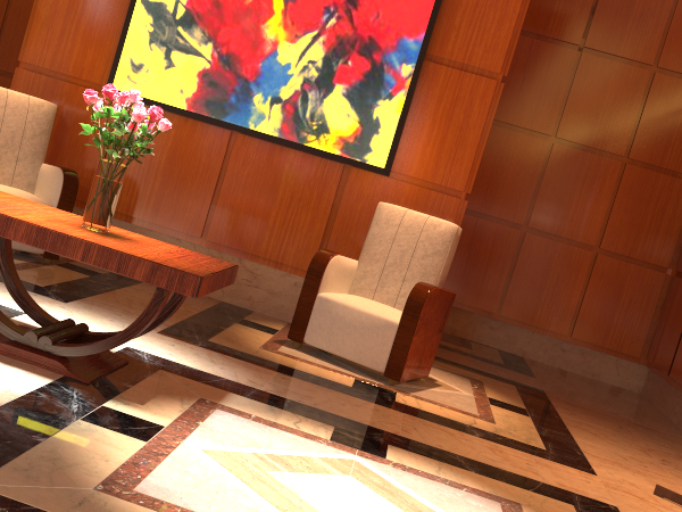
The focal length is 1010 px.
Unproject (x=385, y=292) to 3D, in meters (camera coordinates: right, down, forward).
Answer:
(0.27, 0.22, 6.09)

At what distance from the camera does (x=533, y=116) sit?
343 inches

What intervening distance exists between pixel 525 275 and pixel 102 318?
4629mm

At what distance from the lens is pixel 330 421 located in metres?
4.40

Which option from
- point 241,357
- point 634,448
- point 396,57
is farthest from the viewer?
point 396,57

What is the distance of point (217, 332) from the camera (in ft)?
18.5

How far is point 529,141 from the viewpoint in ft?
28.6

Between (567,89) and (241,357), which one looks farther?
(567,89)

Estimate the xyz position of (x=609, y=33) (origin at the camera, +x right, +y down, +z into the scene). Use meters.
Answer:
(2.27, -1.89, 8.61)

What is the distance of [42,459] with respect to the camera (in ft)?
9.49

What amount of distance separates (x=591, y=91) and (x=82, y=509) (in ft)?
22.8

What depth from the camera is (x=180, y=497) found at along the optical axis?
293cm

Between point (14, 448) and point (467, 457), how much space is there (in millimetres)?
2242

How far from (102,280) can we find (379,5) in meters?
2.50

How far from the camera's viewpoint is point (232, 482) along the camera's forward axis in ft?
10.5

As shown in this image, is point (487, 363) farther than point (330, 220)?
Yes

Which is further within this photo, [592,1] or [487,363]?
[592,1]

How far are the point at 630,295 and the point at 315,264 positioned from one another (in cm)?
387

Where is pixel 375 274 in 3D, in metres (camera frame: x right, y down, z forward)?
(0.21, 0.11, 6.14)

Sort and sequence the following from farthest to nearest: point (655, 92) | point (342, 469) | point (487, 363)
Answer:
point (655, 92) → point (487, 363) → point (342, 469)

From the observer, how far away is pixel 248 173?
22.1 feet

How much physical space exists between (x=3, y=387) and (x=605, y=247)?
630 centimetres

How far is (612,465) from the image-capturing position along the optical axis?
5333 mm
